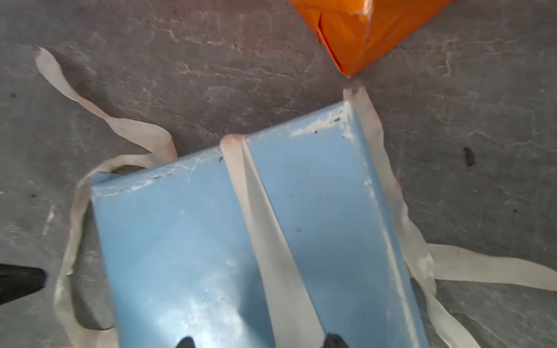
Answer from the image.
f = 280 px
- Need depth of the spot at pixel (263, 32) from the camera. (Unit: centimeters) Leave out the unit.
= 20.7
- Which is farther out, the spot at pixel (447, 97) or the spot at pixel (39, 183)?
= spot at pixel (39, 183)
- Work out which of the spot at pixel (393, 138) and the spot at pixel (33, 14) is closer to the camera.
= spot at pixel (393, 138)
- Can you tell how far the spot at pixel (531, 323) is from the camera? (Unit: centimeters) Leave out the unit.
= 16.5
